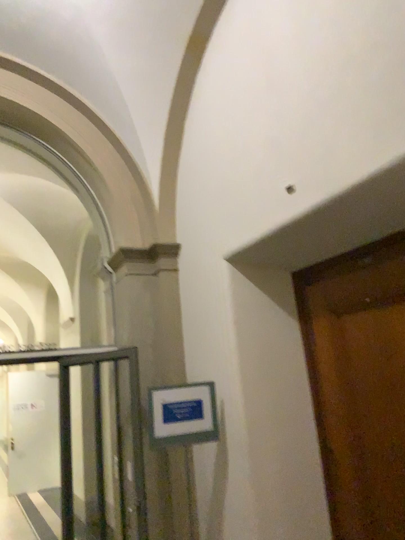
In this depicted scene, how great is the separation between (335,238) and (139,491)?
2.55 metres

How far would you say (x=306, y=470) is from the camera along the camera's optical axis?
9.88ft

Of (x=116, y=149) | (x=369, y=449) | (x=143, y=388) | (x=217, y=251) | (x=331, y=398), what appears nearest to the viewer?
(x=369, y=449)

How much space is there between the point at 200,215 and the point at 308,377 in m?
1.55

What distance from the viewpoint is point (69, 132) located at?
4090 mm

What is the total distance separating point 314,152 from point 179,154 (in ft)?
5.95

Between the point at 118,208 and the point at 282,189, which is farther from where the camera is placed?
the point at 118,208

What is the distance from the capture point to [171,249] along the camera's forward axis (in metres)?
4.00

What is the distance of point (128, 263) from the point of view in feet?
13.4

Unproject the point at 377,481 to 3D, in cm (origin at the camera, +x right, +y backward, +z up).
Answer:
(105, -268, -129)

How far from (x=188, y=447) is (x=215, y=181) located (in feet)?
6.80

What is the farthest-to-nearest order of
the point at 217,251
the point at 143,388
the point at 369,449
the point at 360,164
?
the point at 143,388 → the point at 217,251 → the point at 369,449 → the point at 360,164

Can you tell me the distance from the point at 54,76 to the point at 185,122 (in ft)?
3.93

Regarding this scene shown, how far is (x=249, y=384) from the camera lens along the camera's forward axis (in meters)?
3.09

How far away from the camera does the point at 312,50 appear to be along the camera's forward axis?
2549mm

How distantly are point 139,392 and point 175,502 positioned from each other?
3.00 ft

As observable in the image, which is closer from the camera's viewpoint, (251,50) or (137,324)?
(251,50)

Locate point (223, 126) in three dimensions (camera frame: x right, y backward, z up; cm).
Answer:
(17, -347, 107)

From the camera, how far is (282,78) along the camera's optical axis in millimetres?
2789

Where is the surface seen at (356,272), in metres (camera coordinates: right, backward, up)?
(1.00, -2.89, -0.05)

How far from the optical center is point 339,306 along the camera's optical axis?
3006mm

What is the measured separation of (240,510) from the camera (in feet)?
9.83

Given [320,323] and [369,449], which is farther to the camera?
[320,323]
